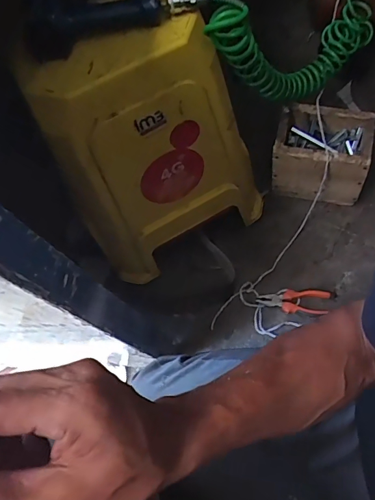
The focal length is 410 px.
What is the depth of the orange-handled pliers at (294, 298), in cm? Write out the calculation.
Opposite edges: (256, 297), (330, 298)
Actual span parallel to the image plane ≈ 15.9 cm
Span in pixels = √((330 - 256)² + (298 - 297)²) = 74 px
Distance = focal length × actual span / span in pixels = 410 × 15.9 / 74 = 88.1 cm
